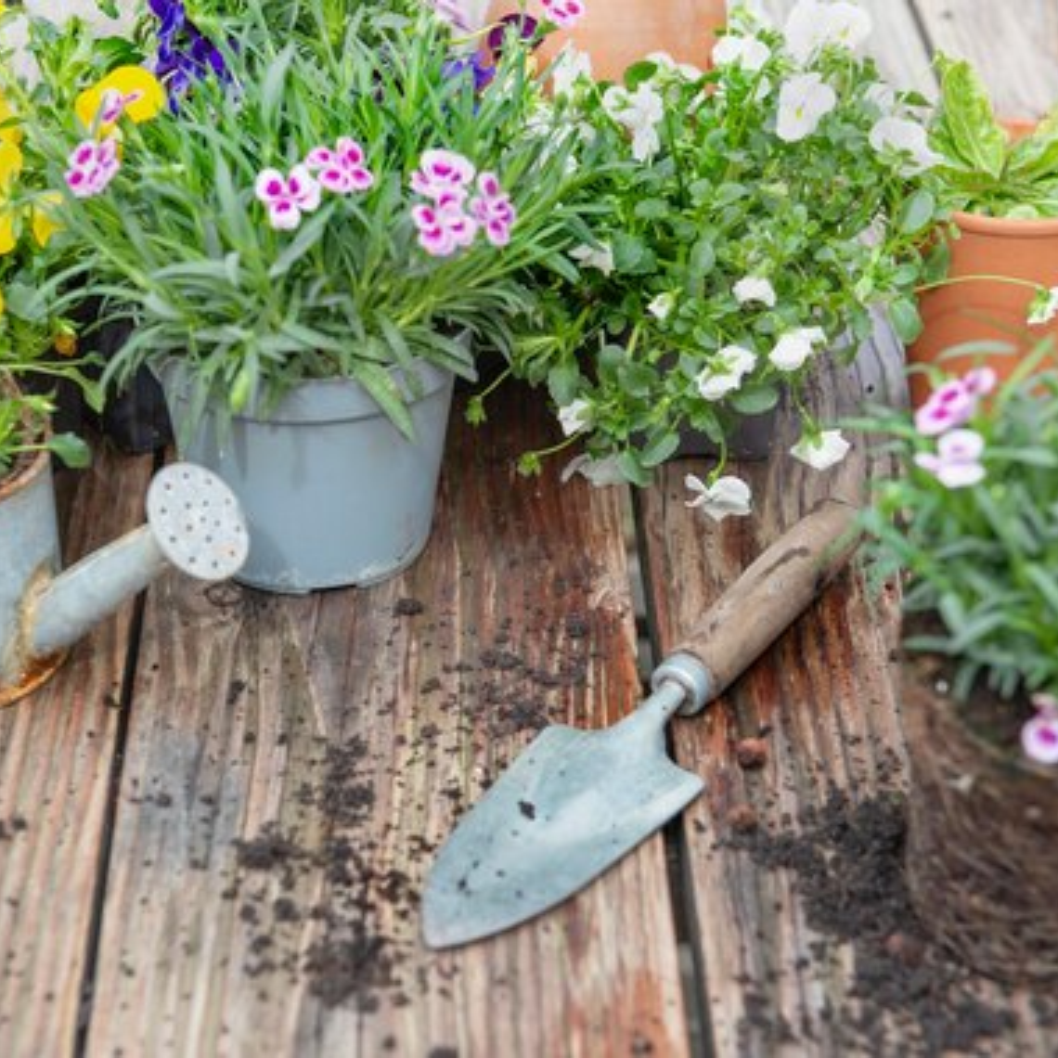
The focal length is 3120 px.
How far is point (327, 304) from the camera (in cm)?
123.8
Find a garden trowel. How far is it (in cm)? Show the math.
Position in the image: (622, 758)
Edges: (432, 942), (856, 469)
Size in the image = sqrt((856 - 432)^2 + (942 - 469)^2) = 635 px
Physical size: about 24.7 cm
Depth = focal length * physical size / size in the image = 3120 * 24.7 / 635 = 121.4 cm
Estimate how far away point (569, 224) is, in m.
1.286
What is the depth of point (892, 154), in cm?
133.1
